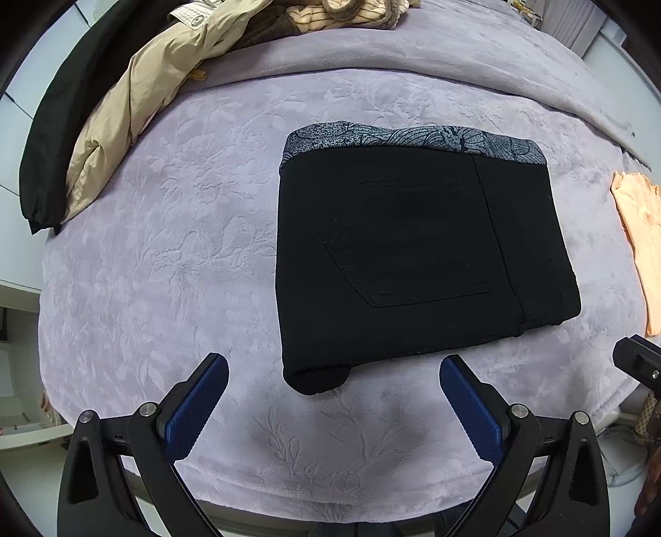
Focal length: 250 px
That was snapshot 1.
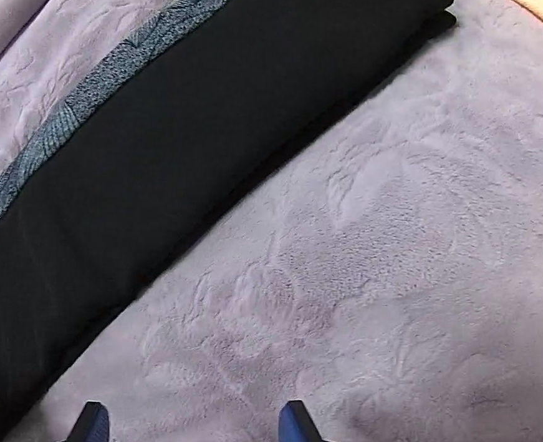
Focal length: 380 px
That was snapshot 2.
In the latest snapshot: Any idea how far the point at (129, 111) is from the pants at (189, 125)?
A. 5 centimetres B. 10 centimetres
A
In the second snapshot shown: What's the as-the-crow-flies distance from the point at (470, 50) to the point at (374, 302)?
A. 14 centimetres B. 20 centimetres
A
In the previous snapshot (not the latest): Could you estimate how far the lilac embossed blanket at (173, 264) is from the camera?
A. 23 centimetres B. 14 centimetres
A
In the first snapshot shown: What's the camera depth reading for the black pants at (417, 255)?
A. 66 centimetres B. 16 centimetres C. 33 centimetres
B
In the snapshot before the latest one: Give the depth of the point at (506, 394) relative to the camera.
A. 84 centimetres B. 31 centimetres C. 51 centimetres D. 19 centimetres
D
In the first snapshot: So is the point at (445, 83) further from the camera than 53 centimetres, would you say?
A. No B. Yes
A
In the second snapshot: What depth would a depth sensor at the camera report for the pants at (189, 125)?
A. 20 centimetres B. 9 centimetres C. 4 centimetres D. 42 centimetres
A
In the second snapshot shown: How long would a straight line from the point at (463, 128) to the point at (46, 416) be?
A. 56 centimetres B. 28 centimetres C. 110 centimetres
B
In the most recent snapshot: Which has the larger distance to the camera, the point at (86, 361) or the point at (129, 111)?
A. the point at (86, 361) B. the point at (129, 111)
B
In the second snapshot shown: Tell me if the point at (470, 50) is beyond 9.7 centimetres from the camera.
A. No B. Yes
B
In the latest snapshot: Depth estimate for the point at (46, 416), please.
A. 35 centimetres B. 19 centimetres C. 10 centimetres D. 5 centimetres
B
